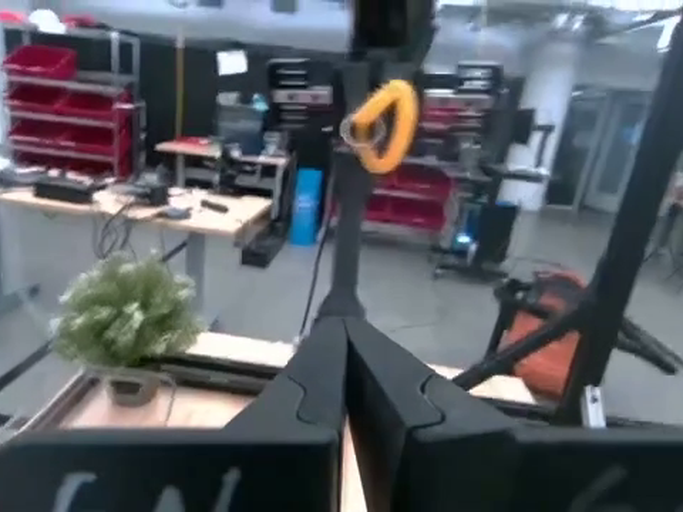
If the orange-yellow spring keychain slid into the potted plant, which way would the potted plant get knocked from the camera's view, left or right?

Left

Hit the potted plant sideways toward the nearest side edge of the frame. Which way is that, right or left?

Left

